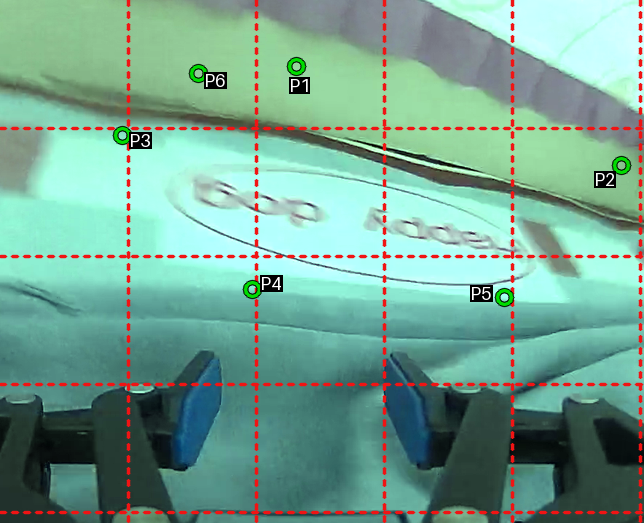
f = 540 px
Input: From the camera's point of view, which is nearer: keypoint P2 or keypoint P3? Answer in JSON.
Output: {"estimate": "keypoint P3"}
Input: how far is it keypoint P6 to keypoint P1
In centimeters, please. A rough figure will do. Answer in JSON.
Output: {"estimate_cm": 7}
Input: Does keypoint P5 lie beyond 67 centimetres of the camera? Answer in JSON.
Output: {"estimate": false}
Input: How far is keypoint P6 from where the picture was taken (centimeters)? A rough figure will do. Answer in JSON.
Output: {"estimate_cm": 35}
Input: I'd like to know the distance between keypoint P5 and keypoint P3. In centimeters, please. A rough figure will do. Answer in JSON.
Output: {"estimate_cm": 26}
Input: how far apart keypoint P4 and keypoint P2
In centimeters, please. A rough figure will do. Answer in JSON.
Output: {"estimate_cm": 43}
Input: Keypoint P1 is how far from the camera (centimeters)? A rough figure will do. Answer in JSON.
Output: {"estimate_cm": 36}
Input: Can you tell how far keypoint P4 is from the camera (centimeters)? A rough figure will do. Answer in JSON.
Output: {"estimate_cm": 26}
